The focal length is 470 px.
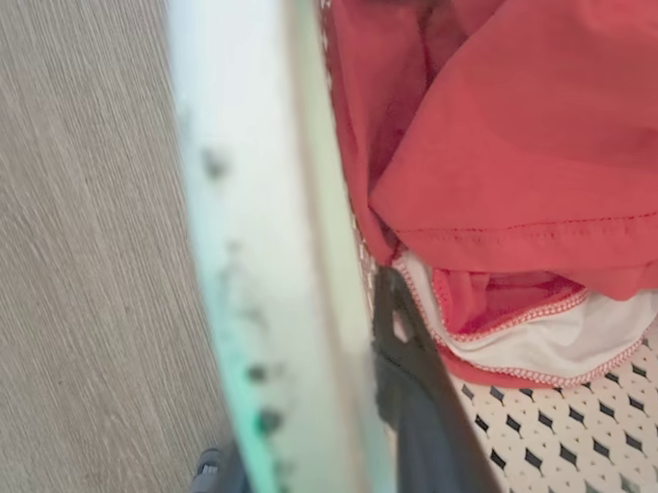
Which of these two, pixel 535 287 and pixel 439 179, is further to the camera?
pixel 535 287

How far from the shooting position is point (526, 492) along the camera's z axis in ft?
0.447

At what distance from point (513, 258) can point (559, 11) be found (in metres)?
0.070

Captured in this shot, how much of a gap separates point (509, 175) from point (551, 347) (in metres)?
0.072

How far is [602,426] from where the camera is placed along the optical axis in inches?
5.94

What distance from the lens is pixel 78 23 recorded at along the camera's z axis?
0.360 metres

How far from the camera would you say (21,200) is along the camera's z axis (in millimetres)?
386

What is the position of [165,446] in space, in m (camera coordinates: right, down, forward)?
(-0.145, 0.177, 0.438)

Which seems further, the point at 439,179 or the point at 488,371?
the point at 488,371

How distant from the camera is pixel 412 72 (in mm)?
141

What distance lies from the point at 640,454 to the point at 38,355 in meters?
0.437

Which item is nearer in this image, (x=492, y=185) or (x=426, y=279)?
(x=492, y=185)

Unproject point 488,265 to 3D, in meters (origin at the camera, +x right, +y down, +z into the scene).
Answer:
(0.049, 0.006, 0.140)

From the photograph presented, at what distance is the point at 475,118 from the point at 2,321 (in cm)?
43.0

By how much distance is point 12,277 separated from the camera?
1.308ft

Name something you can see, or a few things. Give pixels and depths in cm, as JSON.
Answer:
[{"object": "white garment", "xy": [574, 342], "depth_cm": 16.4}]

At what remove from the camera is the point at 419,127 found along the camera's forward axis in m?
0.121

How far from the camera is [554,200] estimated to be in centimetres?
12.9
